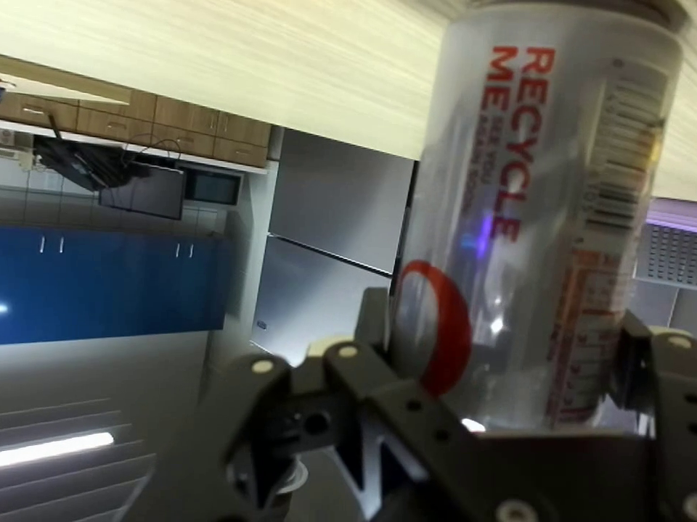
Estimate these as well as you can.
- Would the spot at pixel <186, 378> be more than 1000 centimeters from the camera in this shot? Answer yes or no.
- no
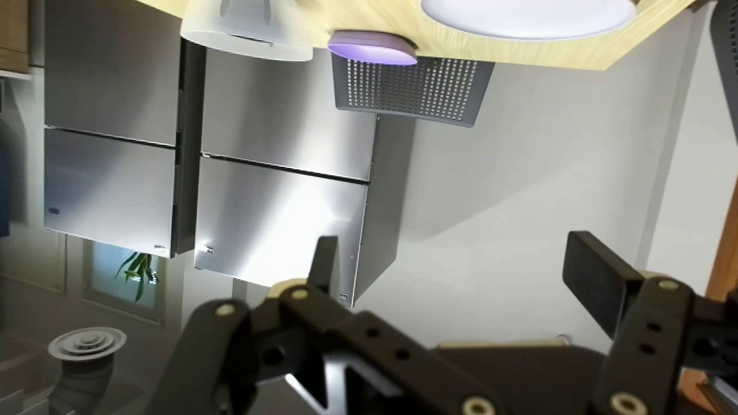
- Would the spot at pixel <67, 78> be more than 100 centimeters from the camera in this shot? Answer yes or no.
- yes
